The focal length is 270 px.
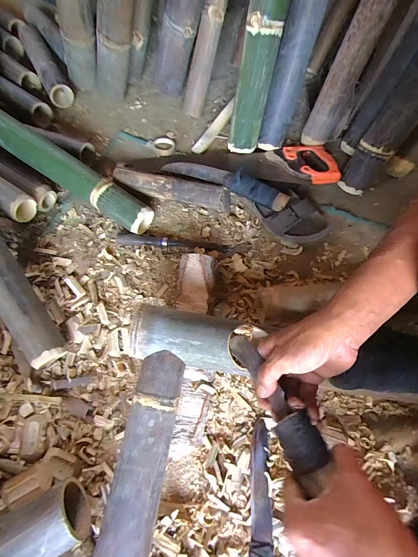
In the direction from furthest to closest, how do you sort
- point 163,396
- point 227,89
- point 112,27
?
point 227,89
point 112,27
point 163,396

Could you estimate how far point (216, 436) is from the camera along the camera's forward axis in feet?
1.486

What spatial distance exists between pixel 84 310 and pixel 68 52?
2.065ft

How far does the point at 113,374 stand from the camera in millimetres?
486

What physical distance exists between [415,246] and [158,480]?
0.407 metres

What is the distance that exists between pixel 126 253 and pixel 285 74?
1.596ft

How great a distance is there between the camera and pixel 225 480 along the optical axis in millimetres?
425

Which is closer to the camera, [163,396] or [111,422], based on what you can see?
[163,396]

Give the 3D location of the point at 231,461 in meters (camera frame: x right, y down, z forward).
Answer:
(0.036, 0.297, 0.437)

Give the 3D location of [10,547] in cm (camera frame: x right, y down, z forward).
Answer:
(-24.5, 33.2, 33.4)

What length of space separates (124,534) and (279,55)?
31.60 inches

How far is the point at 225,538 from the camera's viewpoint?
0.402 metres

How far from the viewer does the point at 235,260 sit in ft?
1.847

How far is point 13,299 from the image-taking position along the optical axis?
444mm

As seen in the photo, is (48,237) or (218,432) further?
(48,237)

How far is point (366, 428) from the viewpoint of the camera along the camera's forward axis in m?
0.449

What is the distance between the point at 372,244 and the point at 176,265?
422 millimetres

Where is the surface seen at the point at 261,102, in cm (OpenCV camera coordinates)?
(11.2, -37.4, 57.3)

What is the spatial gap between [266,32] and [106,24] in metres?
0.334

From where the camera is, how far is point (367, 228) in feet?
1.949

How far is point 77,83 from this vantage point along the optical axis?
2.336 ft

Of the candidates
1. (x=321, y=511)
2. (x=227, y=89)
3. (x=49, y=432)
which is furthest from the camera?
(x=227, y=89)

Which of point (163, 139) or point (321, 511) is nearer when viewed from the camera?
point (321, 511)
